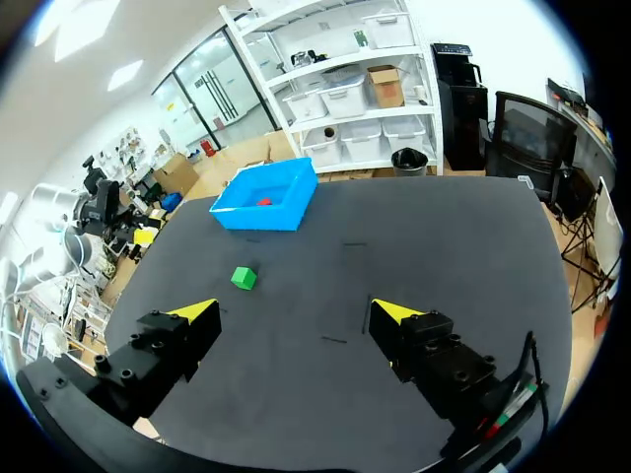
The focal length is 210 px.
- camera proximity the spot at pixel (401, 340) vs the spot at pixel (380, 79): spot at pixel (401, 340)
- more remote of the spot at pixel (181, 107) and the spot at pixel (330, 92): spot at pixel (181, 107)
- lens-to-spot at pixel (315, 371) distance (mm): 226
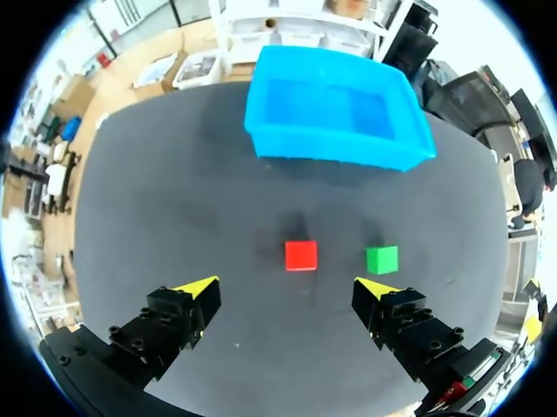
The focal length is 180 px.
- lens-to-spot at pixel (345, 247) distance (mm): 212
